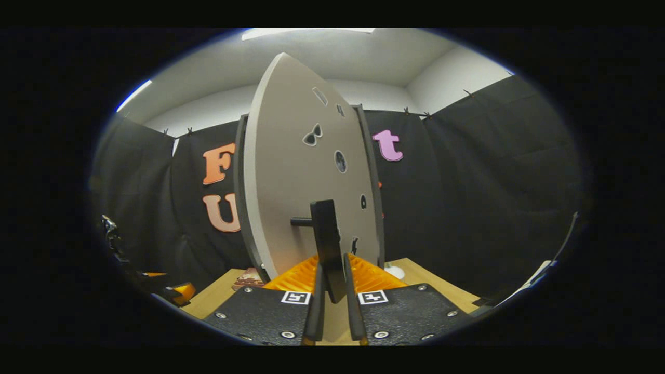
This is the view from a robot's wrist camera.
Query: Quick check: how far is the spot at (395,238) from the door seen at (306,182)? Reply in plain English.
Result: About 94.8 centimeters.
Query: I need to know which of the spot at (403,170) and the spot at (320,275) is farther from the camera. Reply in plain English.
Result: The spot at (403,170) is farther.
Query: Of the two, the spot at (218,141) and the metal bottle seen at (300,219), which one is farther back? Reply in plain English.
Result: I can't see the metal bottle here.
